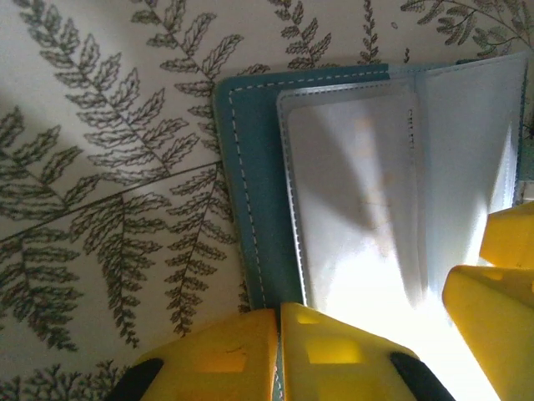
> Along the approach vector, what's the offset from the TCP to the stitched teal cover @ 245,99? A rough figure will do. Don't use digits.
fourteen millimetres
> Shift needed to aim at the stitched teal cover @ 245,99, excluding any forward motion? A rough figure will do. Don't use digits.
eight millimetres to the left, then fifty-nine millimetres up
